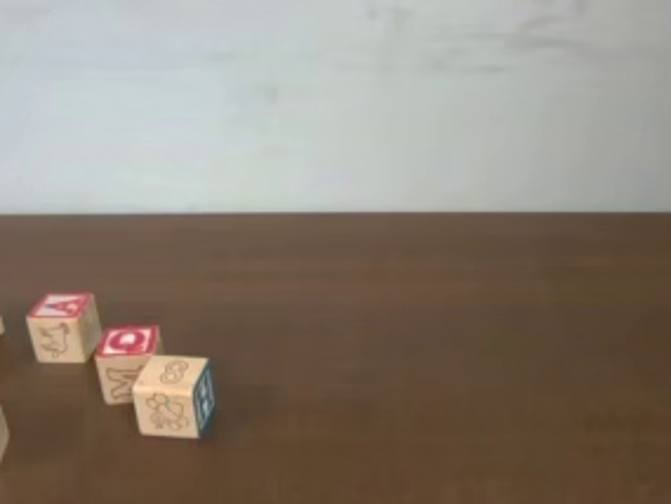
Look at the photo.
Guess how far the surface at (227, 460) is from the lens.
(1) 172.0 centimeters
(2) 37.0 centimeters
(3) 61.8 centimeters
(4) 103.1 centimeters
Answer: 2
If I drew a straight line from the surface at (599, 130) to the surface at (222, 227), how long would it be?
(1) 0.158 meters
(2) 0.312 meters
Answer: 2
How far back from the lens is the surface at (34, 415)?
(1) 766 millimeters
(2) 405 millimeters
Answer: 2
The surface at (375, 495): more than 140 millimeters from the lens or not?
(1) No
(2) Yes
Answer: 2
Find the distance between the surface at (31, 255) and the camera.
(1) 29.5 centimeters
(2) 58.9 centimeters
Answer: 2
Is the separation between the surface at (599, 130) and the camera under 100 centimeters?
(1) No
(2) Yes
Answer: 2
